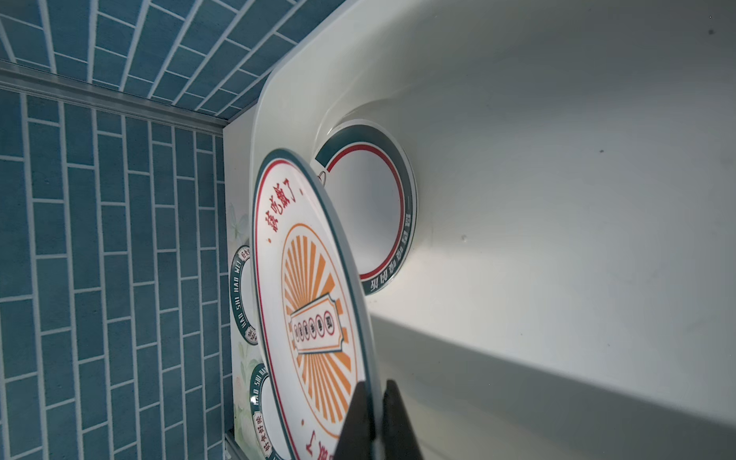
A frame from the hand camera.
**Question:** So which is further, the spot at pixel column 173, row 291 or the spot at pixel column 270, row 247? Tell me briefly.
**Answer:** I'd go with the spot at pixel column 173, row 291.

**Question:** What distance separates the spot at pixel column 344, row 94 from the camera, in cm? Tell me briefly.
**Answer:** It's roughly 29.6 centimeters from the lens.

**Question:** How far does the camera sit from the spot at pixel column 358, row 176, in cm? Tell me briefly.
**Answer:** That's 30.1 centimeters.

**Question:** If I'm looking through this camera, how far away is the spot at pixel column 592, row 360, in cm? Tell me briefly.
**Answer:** Roughly 16.6 centimeters from the viewpoint.

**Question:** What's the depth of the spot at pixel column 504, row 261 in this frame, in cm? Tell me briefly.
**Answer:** Its depth is about 20.4 centimeters.

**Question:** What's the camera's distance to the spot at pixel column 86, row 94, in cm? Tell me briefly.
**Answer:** Roughly 50.0 centimeters from the viewpoint.

